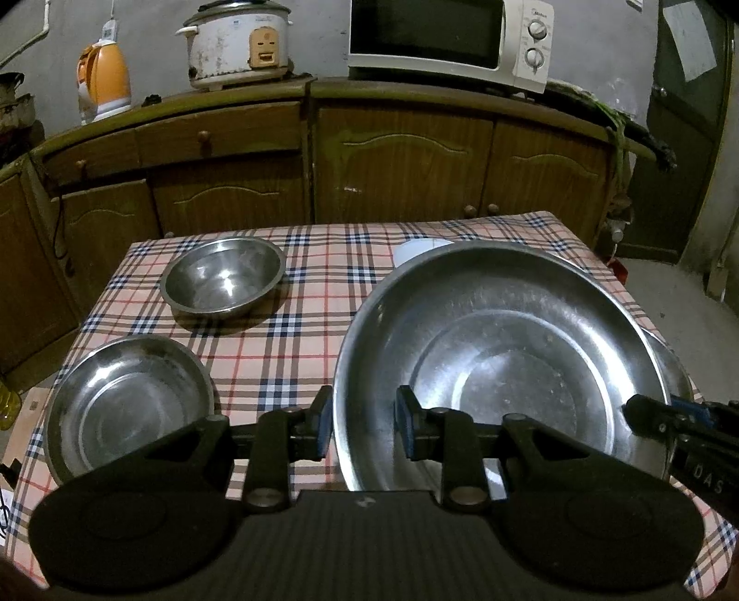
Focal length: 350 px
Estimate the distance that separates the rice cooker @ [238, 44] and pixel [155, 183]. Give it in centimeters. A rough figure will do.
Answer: 39 cm.
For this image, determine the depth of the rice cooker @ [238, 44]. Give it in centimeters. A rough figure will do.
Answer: 58 cm.
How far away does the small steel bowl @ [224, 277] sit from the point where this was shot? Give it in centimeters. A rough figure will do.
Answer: 47 cm.
